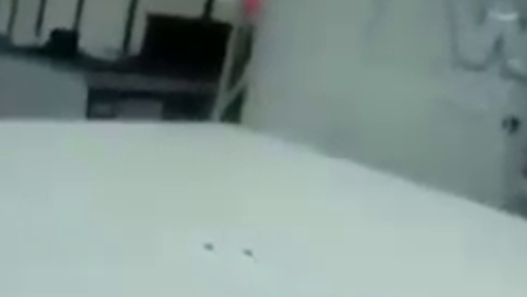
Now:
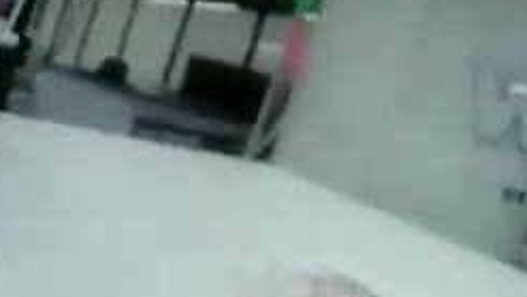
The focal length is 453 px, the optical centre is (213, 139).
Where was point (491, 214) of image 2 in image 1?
[484, 147]
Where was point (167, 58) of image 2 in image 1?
[125, 22]
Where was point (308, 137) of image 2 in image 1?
[276, 81]
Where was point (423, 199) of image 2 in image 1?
[409, 135]
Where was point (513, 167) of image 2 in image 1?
[501, 94]
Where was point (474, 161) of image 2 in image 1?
[458, 90]
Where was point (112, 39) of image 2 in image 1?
[67, 11]
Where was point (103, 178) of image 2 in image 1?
out of view
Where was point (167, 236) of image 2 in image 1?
[17, 293]
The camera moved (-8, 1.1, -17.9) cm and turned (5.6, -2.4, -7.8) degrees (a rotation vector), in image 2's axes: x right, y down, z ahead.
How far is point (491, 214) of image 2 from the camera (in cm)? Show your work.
Match in image 1: (484, 147)
Lens distortion: too large to triangulate
Estimated depth: about 282.4 cm
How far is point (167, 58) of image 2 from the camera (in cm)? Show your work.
Match in image 1: (125, 22)
Lens distortion: small
Without the rotation = (125, 22) rotated by (-5.6, 2.4, 7.8) degrees = (159, 59)
Disparity in x = 159 - 167 = -8 px, too small to triangulate
Estimated depth: about 494.2 cm
